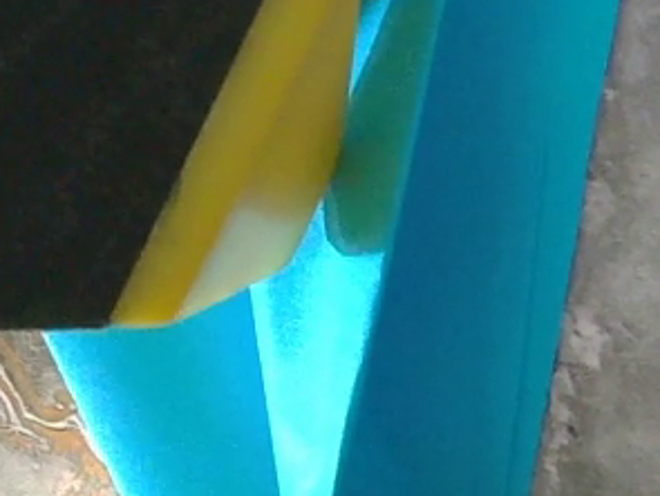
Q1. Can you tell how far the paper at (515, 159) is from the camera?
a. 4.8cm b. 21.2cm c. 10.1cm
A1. c. 10.1cm

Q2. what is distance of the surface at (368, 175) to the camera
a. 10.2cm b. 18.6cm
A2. a. 10.2cm

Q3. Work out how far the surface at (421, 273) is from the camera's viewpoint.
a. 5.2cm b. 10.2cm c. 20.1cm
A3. b. 10.2cm

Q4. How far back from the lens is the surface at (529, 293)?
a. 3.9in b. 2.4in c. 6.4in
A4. a. 3.9in

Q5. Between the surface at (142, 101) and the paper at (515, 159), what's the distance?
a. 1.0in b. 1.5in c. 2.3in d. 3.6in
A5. c. 2.3in

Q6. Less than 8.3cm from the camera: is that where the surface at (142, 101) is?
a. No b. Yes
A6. b. Yes

